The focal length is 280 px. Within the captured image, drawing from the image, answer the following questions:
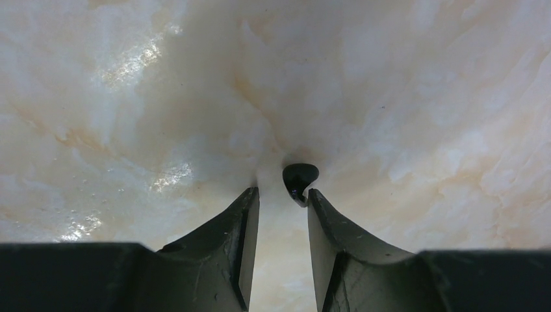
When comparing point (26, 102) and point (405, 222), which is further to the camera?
point (405, 222)

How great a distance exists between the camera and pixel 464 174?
179mm

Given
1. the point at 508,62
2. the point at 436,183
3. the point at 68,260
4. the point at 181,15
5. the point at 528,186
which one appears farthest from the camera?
the point at 528,186

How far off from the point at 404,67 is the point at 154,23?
0.109m

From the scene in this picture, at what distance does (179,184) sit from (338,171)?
8.5cm

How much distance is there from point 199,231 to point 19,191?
10.0 centimetres

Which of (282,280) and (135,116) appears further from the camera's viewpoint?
(282,280)

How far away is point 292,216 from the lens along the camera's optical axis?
0.547ft

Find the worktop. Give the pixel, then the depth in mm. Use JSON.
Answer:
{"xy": [422, 97], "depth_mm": 143}

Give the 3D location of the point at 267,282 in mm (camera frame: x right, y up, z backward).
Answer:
(-9, -88, -195)

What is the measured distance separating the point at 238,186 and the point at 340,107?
0.065 m

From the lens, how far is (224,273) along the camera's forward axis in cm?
6.3

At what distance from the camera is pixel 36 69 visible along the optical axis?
0.102 meters

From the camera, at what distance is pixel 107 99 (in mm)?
112

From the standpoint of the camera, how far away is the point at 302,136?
140 mm

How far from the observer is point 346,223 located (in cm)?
9.3

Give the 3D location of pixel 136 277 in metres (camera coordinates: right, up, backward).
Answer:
(-0.017, -0.014, -0.032)

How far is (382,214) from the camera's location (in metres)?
0.183
